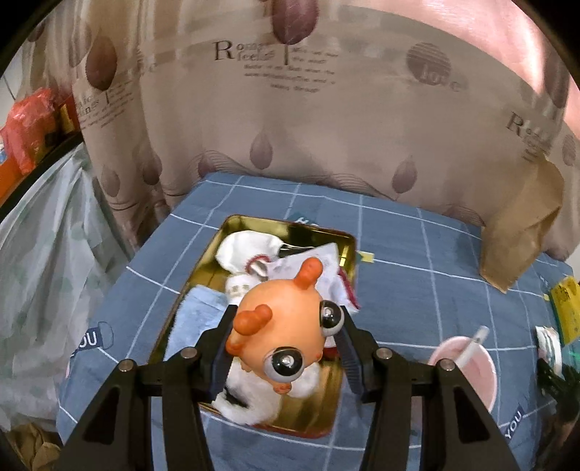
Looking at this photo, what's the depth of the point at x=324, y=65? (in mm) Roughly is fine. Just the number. 247
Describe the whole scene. A black gripper holds an orange toy with bulging dark eyes above a gold tray containing white, grey and pale blue soft items. The tray sits on a table covered with a blue checked cloth, with a pink cup-like object and a brown paper-like object to the right. A beige curtain with a leaf pattern hangs behind the table, and plastic bags are on the left.
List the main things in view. Black gripper, orange toy with bulging eyes, gold tray of soft items, blue checked tablecloth, pink cup-like object, patterned curtain, brown paper-like object, plastic bags
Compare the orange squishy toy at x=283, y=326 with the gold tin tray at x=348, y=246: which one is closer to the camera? orange squishy toy
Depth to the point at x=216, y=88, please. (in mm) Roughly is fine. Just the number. 319
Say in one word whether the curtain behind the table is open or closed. Closed
